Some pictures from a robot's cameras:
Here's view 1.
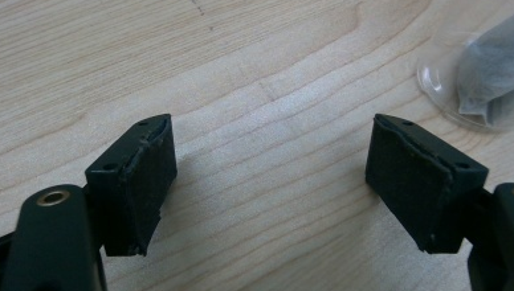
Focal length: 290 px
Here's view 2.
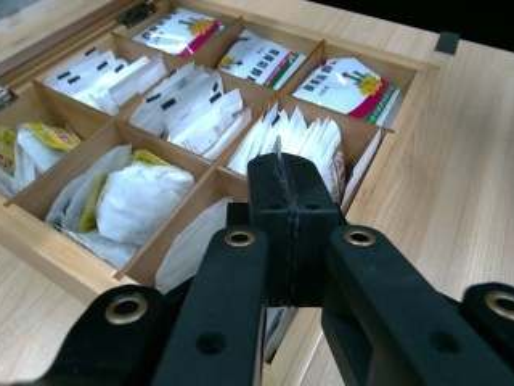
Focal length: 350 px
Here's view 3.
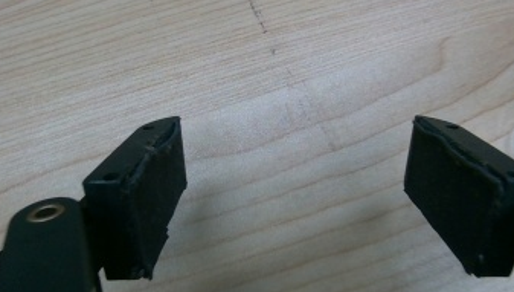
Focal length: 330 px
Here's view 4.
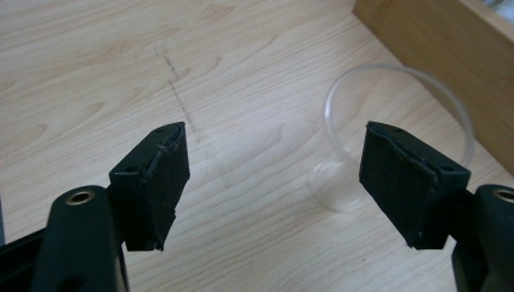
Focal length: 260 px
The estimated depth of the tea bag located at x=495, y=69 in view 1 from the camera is 11 centimeters.
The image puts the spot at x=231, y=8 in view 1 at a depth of 14 centimeters.
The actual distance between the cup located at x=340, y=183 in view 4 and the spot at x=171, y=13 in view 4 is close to 25 centimeters.
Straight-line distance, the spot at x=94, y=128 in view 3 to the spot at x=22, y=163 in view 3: 3 centimeters.
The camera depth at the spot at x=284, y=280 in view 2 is 9 centimeters.
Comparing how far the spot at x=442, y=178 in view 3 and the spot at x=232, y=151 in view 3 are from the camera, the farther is the spot at x=232, y=151 in view 3.
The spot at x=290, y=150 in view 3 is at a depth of 12 centimeters.
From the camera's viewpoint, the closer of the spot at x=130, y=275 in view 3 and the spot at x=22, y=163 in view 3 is the spot at x=130, y=275 in view 3.
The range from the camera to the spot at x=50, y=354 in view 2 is 19 centimeters.
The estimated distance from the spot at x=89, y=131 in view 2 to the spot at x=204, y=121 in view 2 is 8 centimeters.
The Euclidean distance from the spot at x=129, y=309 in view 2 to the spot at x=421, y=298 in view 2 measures 5 centimeters.
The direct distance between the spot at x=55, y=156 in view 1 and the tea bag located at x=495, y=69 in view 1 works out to 17 centimeters.
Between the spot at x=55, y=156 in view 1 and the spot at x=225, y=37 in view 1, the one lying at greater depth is the spot at x=225, y=37 in view 1.
